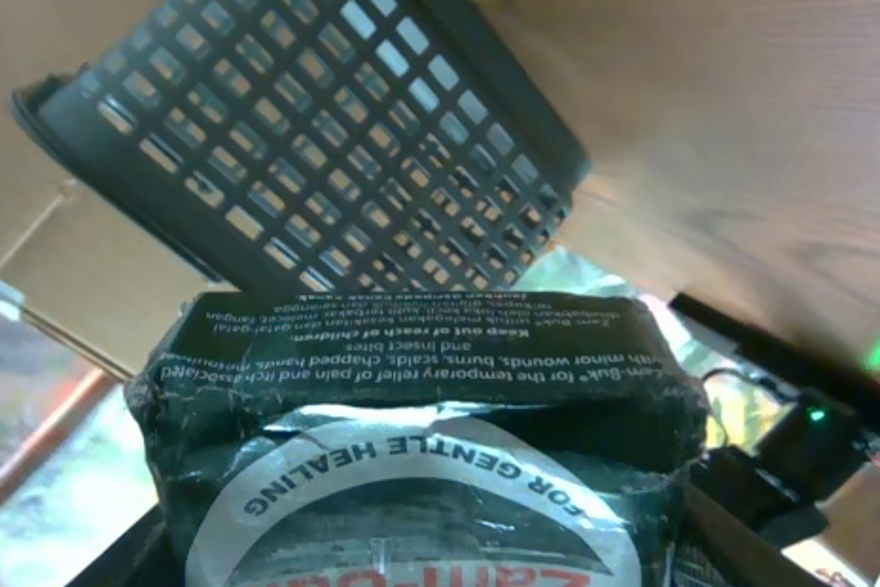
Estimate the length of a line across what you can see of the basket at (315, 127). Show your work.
Actual span ≈ 27.9 cm
Opposite edges: (178, 252), (484, 19)
Apparent span = √((484 - 178)² + (252 - 19)²) = 385 px
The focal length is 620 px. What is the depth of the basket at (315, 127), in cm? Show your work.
Distance = focal length · actual span / apparent span = 620 · 27.9 / 385 = 44.9 cm
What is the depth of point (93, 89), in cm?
39.1
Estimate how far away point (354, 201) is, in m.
0.458
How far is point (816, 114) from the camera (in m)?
0.264
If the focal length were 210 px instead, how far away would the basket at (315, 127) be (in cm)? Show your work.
Distance = focal length · actual span / apparent span = 210 · 27.9 / 385 = 15.2 cm
